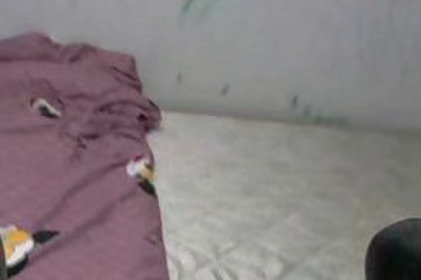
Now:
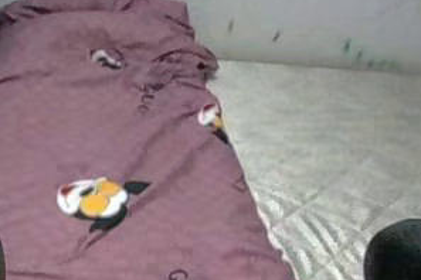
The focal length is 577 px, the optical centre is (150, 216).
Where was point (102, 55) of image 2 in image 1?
[44, 104]
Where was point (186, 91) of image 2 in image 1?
[122, 141]
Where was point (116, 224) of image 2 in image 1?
[16, 273]
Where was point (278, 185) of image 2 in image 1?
[196, 238]
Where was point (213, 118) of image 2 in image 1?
[141, 169]
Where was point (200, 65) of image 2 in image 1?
[141, 117]
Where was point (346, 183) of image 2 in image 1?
[266, 237]
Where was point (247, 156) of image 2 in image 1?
[171, 207]
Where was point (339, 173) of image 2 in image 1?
[261, 227]
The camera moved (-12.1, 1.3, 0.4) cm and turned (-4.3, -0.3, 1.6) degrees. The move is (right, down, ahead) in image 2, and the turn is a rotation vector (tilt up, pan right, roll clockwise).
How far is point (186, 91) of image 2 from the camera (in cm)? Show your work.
Same point in image 1: (122, 141)
Lens distortion: small
With the camera's turn undone = (122, 141) rotated by (4.3, 0.3, -1.6) degrees = (122, 97)
Shift in x = 122 - 186 = -64 px
Pixels from centre = 122 - 150 = -28 px
Depth = (focal length * move right - pixels from centre * move ahead) / shift = (577 * (-12.1) - (-28) * 0.4) / (-64) = (-6981.7 - (-11.2)) / (-64) = -6970.5 / (-64) = 108.9 cm
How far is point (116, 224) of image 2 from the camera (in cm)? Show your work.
Same point in image 1: (16, 273)
Lens distortion: small
With the camera's turn undone = (16, 273) rotated by (4.3, 0.3, -1.6) degrees = (21, 233)
Shift in x = 21 - 116 = -95 px
Pixels from centre = 21 - 150 = -129 px
Depth = (focal length * move right - pixels from centre * move ahead) / shift = (577 * (-12.1) - (-129) * 0.4) / (-95) = (-6981.7 - (-51.6)) / (-95) = -6930.1 / (-95) = 72.9 cm
